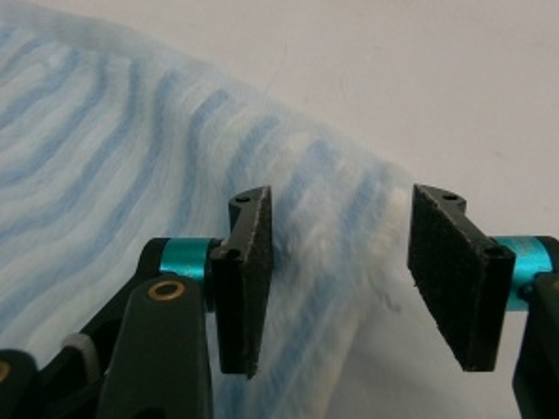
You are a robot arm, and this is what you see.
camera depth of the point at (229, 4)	18 cm.
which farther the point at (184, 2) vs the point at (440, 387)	The point at (184, 2).
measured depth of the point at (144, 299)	7 cm.
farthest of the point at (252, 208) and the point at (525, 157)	The point at (525, 157).
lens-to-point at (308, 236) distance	11 cm.
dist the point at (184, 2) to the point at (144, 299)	15 cm.
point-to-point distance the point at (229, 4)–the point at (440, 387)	17 cm.
